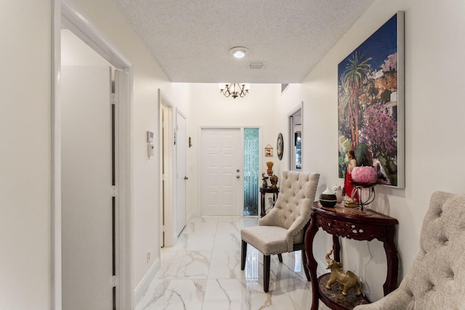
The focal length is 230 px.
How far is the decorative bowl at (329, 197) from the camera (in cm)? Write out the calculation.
Edges: (327, 187), (327, 207)
Physical span: about 15.2 cm
Span in the image = 207 - 187 = 20 px
Depth = focal length * physical span / span in the image = 230 * 15.2 / 20 = 174.8 cm
